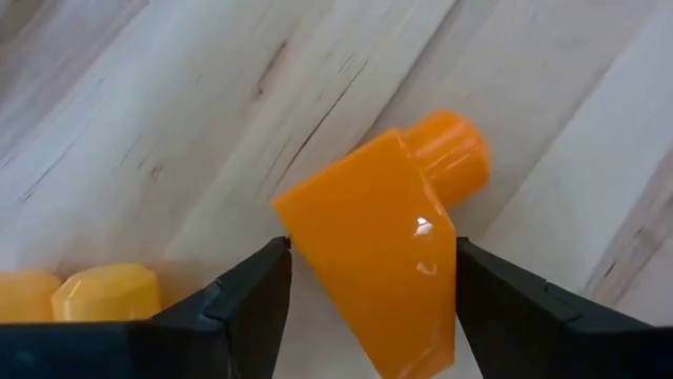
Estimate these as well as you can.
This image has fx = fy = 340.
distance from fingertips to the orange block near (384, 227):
2.4 centimeters.
